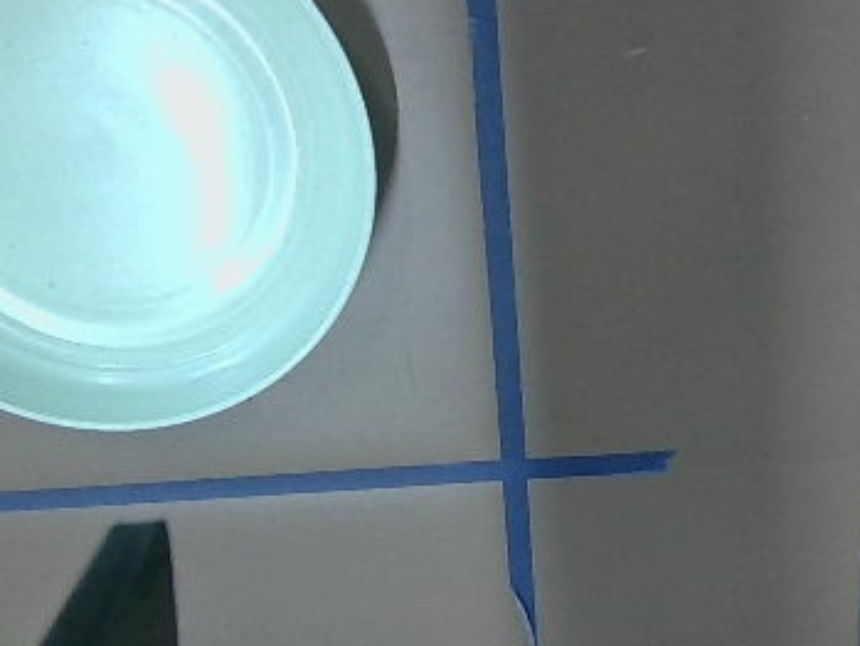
After a 400 millimetres push forward along its pointing axis, is the end effector still shy of the plate seen at (77, 131)?
(a) Yes
(b) No
Answer: b
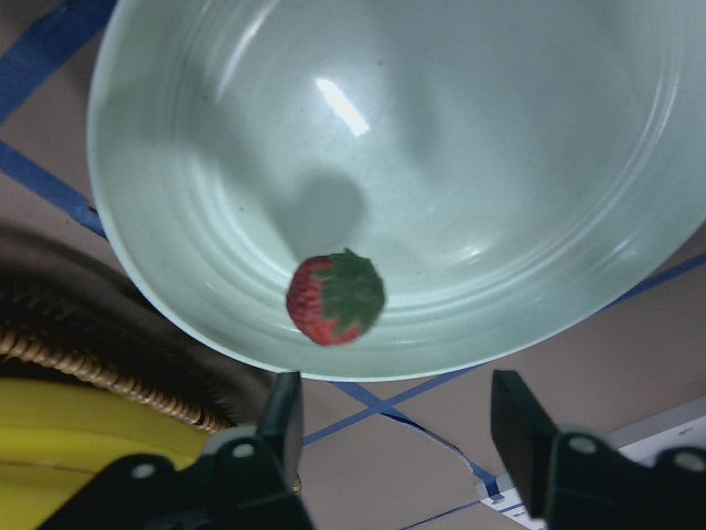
After a 40 millimetres push forward along its pointing axis, is the end effector still shy of the plate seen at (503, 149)?
(a) No
(b) Yes
Answer: a
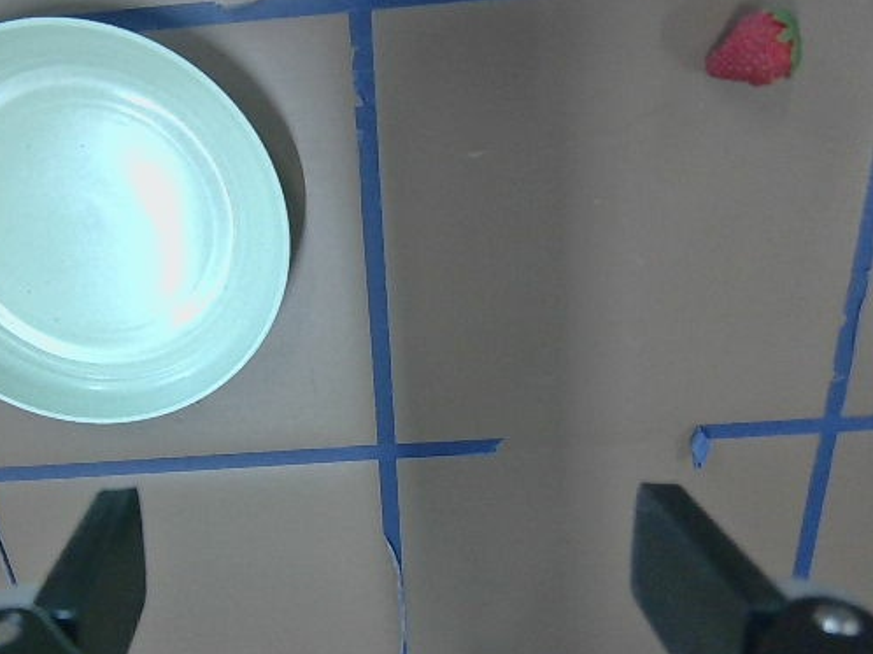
After a 300 millimetres push forward along its pointing axis, is the end effector still shy of the plate seen at (78, 211)?
(a) Yes
(b) No
Answer: b
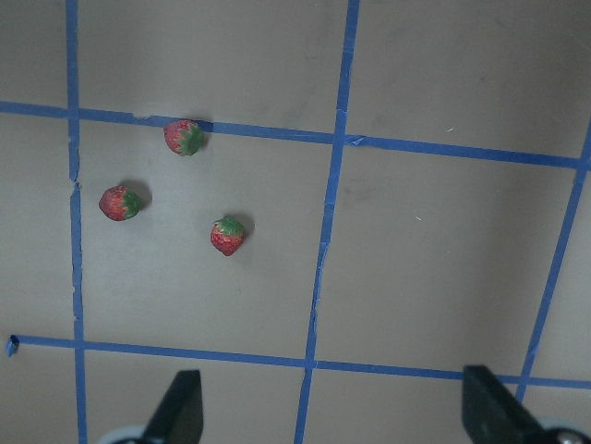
After a 150 millimetres push forward along its pointing axis, is the end effector still shy of the strawberry seen at (228, 230)?
(a) No
(b) Yes
Answer: b
